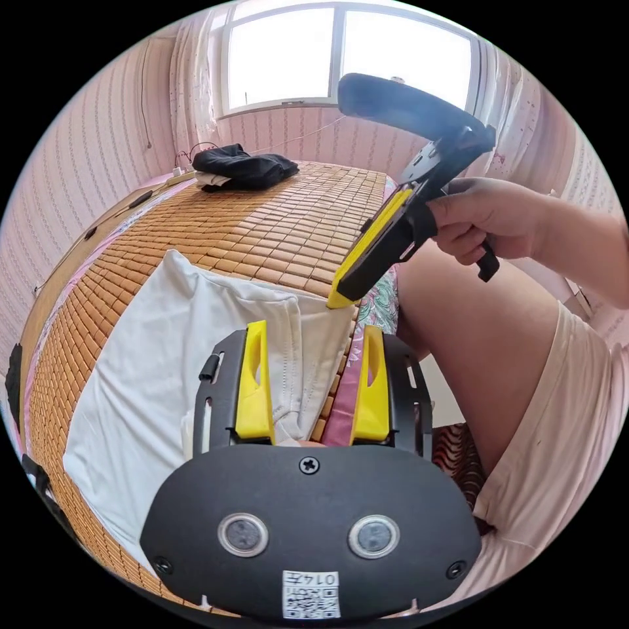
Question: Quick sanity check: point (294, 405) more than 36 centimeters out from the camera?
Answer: No

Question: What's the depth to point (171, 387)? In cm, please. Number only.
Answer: 17.7

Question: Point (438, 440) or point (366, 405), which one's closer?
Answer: point (366, 405)

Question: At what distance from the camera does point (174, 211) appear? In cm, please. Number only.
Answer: 46.0

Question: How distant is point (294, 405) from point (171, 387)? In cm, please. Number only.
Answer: 15.6

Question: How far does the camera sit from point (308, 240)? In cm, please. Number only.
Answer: 34.5

